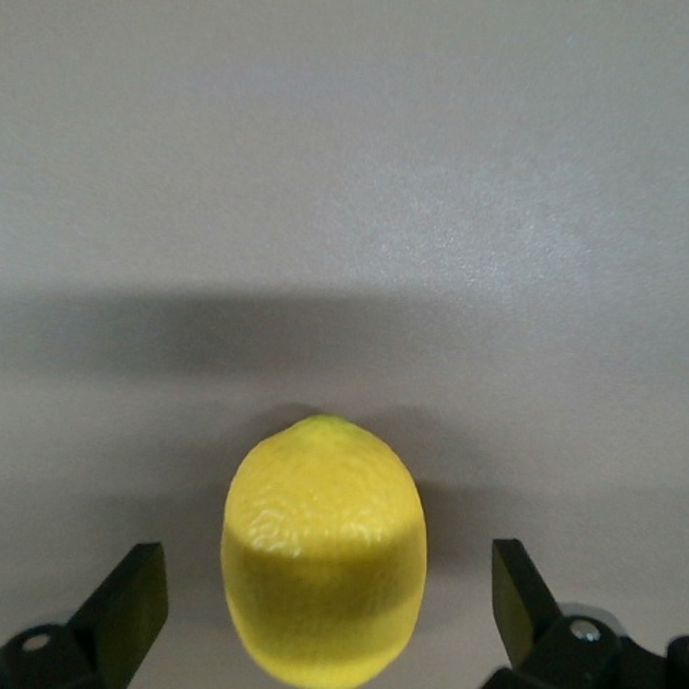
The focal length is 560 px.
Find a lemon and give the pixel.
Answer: 326,553
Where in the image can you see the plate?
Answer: no plate in this image
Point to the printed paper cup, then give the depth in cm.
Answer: no printed paper cup in view
